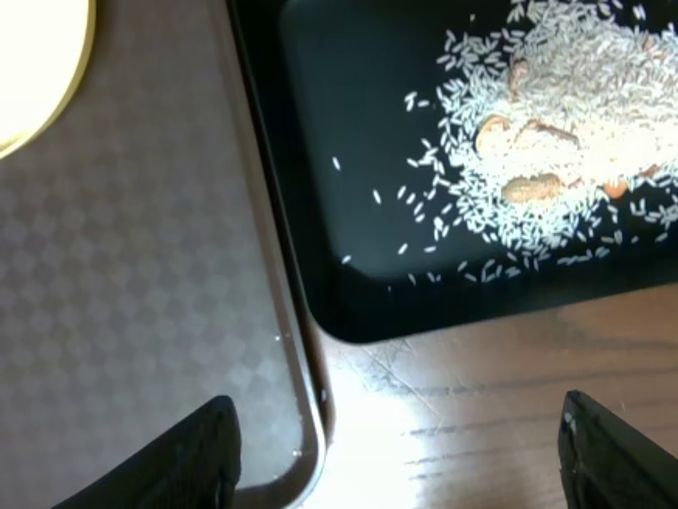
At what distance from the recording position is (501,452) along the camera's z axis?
279 mm

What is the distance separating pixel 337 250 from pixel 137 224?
112 millimetres

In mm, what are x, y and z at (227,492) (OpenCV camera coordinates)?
(-20, 44, 96)

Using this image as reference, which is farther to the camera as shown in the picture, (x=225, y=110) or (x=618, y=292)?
(x=225, y=110)

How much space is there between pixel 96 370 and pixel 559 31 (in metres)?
0.31

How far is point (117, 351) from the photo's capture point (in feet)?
0.99

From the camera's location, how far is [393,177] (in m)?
0.26

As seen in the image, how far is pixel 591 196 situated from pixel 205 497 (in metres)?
0.23

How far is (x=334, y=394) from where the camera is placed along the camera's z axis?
28.8 centimetres

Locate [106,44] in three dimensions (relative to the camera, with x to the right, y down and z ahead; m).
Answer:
(-0.122, -0.111, 0.277)

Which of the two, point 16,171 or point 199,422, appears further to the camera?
point 16,171

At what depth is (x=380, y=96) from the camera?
259 millimetres

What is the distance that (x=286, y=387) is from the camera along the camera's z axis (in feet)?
0.95

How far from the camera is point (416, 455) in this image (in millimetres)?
286

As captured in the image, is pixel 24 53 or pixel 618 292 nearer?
pixel 618 292

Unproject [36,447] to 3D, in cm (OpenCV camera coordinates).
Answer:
(-17.9, 11.5, 31.7)

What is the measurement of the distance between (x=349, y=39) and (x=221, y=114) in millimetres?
78

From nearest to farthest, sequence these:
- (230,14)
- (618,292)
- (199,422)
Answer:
1. (199,422)
2. (618,292)
3. (230,14)

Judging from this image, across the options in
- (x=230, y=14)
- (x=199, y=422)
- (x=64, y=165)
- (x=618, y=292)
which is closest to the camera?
(x=199, y=422)

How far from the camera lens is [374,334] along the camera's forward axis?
253 millimetres

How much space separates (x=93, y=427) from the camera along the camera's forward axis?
0.31 metres

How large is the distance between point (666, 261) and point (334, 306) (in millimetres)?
174

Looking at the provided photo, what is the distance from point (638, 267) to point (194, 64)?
0.835 feet
